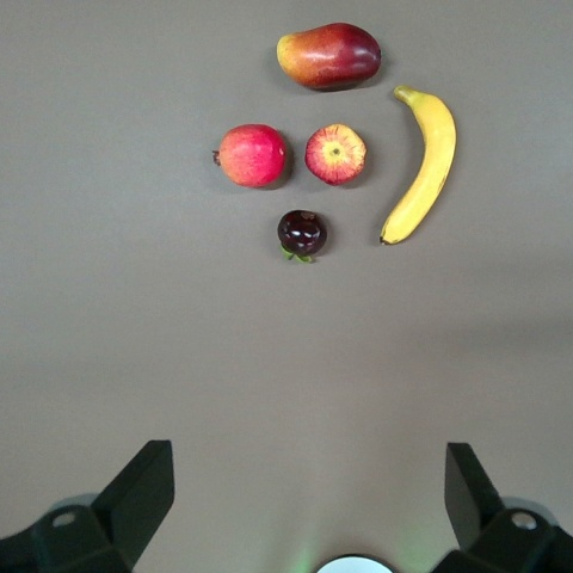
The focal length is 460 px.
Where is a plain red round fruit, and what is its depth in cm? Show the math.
Pixel: (252, 156)
Edges: (216, 156), (288, 156)
Size in pixels = 288 − 216 = 72 px
Physical size ≈ 8.4 cm
Depth = focal length × physical size ÷ size in pixels = 460 × 8.4 ÷ 72 = 53.7 cm
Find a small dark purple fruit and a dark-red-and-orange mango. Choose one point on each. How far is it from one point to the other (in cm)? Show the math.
Small dark purple fruit: pixel (302, 233), depth ≈ 56.0 cm
Dark-red-and-orange mango: pixel (328, 56), depth ≈ 52.0 cm
Difference across the image ≈ 19.8 cm
Depth difference = 56.0 − 52.0 = 4.0 cm
Straight-line distance = √(difference across the image² + depth difference²) = √(19.8² + 4.0²) = 20.2 cm
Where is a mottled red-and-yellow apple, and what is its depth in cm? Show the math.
Pixel: (336, 153)
Edges: (315, 133), (357, 175)
Size in pixels = √((357 − 315)² + (175 − 133)²) = 59 px
Physical size ≈ 6.8 cm
Depth = focal length × physical size ÷ size in pixels = 460 × 6.8 ÷ 59 = 53.0 cm
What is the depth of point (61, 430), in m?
0.692
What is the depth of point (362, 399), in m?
0.648
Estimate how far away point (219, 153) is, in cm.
54.6
